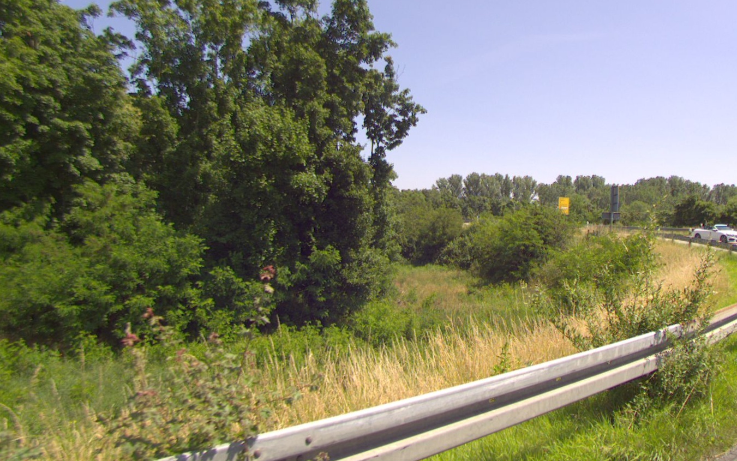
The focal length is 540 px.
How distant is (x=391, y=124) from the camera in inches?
1622

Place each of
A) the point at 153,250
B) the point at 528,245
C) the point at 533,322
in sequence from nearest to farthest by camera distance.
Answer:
the point at 153,250, the point at 533,322, the point at 528,245

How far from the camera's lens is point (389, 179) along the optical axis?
49.5 metres

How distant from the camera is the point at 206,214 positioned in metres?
28.0

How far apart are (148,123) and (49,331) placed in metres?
10.3

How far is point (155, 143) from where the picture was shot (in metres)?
28.1

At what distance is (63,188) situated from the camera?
26596mm

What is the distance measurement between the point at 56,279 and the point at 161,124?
9472mm

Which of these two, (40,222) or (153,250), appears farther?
(40,222)

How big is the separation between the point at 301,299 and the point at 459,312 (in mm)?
8764

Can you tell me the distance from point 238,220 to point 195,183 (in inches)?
160

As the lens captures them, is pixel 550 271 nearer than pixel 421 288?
Yes

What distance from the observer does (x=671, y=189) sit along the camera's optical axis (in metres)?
4.65

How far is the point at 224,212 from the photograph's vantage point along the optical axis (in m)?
24.6

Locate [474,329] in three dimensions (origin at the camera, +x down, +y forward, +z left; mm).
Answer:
(4519, 25312, -5066)

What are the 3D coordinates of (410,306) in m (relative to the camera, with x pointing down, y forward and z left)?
(4.20, 30.99, -2.44)

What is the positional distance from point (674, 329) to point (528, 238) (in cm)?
3669

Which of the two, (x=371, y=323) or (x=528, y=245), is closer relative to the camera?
(x=371, y=323)

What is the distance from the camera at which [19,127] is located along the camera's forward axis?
26.5 meters

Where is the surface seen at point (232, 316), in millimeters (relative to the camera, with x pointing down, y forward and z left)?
(3459, 23272, 5646)

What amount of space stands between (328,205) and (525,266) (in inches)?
918

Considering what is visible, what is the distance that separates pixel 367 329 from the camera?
24928 millimetres

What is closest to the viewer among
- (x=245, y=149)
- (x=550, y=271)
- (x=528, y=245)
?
(x=245, y=149)
